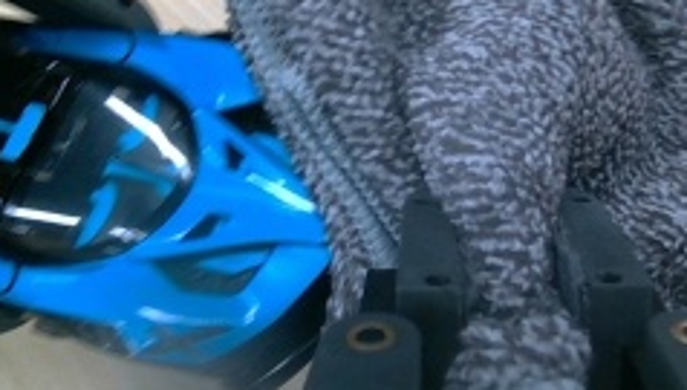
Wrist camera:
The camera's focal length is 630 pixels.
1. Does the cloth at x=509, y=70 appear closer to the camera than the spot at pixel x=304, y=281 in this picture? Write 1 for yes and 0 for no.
1
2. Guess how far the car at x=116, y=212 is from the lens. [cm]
12.7
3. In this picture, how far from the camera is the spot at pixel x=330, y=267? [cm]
9.7
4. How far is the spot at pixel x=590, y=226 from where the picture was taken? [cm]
8.3
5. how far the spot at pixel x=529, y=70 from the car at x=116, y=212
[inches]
3.2
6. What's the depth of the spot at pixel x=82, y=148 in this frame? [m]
0.134
